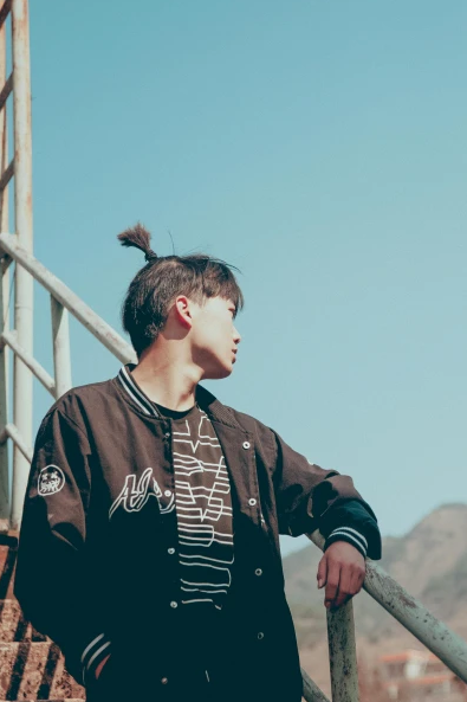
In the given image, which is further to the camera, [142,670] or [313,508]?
[313,508]

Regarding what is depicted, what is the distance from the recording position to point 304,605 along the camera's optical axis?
79995 millimetres

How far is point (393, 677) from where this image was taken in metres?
41.5

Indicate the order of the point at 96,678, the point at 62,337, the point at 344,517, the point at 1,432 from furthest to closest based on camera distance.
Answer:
1. the point at 1,432
2. the point at 62,337
3. the point at 344,517
4. the point at 96,678

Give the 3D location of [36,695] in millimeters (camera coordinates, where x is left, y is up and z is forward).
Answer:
(529, -922, 2656)

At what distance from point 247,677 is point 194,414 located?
549mm

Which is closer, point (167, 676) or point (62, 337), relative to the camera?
point (167, 676)

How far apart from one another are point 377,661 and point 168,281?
143 ft

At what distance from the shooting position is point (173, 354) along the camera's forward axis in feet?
6.92

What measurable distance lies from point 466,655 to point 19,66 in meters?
3.78

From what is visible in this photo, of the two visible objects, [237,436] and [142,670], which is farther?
[237,436]

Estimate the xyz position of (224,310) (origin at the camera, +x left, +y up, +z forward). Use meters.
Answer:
(0.02, 0.09, 2.18)

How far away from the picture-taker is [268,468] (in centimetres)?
207

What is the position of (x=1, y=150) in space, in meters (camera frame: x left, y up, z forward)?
(1.13, 0.97, 4.81)

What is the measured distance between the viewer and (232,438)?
2.07 metres

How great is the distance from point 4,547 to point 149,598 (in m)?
1.48

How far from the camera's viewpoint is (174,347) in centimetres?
212

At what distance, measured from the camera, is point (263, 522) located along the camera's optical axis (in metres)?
1.96

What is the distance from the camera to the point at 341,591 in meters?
1.89

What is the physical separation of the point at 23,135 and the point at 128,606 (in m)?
3.23

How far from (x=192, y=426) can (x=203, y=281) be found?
1.13ft

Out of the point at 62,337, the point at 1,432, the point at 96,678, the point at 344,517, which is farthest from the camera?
the point at 1,432

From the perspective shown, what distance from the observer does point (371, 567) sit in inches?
74.6
